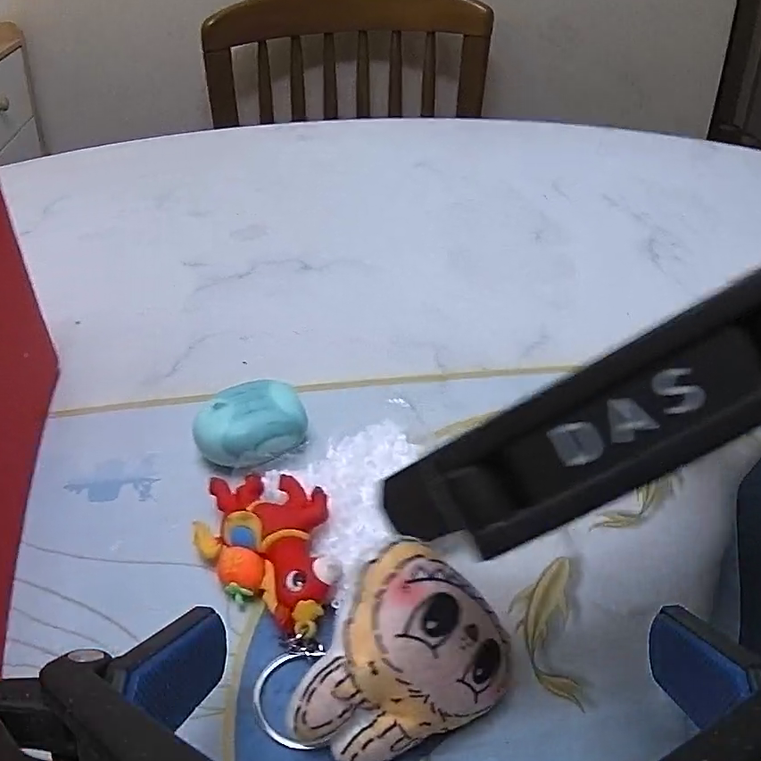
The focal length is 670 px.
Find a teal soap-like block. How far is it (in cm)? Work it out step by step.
Position in the image: (251, 422)
Edge pixels: (197, 447), (303, 405)
Span in pixels = sqrt((303 - 197)^2 + (447 - 405)^2) = 114 px
Physical span: about 3.9 cm
Distance = focal length * physical span / span in pixels = 670 * 3.9 / 114 = 22.9 cm
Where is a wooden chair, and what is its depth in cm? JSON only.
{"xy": [348, 11], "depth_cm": 86.6}
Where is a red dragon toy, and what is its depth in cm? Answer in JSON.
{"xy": [268, 547], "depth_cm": 18.6}
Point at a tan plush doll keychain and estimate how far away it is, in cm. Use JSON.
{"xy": [420, 654], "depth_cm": 14.7}
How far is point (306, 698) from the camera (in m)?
0.15
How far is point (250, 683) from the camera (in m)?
0.17
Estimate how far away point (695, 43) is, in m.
1.04
